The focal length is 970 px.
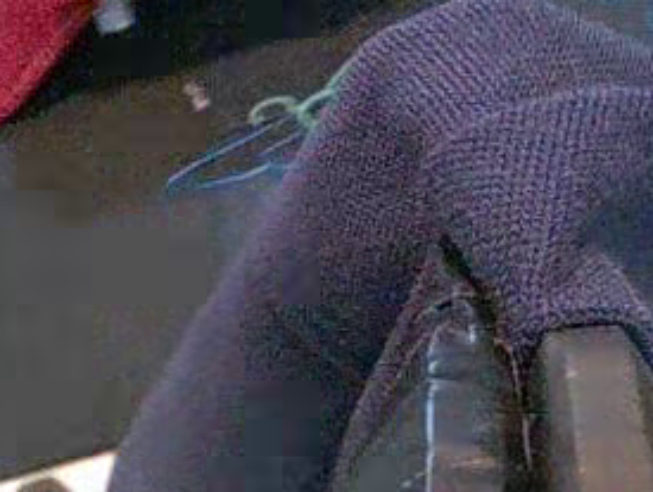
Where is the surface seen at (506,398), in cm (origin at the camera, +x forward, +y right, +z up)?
(7.9, 1.5, -1.2)

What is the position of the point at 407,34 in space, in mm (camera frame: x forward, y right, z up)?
(110, 9, 24)

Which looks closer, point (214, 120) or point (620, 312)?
point (620, 312)

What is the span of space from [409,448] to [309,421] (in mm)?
67

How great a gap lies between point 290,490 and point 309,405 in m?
0.015

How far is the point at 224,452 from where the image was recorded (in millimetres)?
148

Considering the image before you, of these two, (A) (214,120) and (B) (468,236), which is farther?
(A) (214,120)

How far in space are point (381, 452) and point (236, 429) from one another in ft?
0.233

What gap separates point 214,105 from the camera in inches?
52.04

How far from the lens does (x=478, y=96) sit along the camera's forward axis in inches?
3.93

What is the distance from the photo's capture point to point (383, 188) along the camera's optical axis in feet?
0.366

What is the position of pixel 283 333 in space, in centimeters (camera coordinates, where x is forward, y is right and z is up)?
(13.3, -0.5, -1.2)

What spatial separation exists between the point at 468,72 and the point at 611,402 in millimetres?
43

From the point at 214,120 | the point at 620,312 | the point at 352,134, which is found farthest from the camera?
the point at 214,120

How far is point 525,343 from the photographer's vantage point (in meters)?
0.081

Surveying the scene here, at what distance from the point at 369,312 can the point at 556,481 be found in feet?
0.188

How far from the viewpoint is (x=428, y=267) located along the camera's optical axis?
0.103 m

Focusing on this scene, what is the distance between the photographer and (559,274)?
3.27 inches

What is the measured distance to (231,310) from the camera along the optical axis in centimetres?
14.0

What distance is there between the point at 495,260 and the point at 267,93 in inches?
49.12

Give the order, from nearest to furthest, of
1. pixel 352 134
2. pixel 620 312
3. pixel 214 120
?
pixel 620 312
pixel 352 134
pixel 214 120

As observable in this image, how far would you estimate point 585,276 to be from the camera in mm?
83
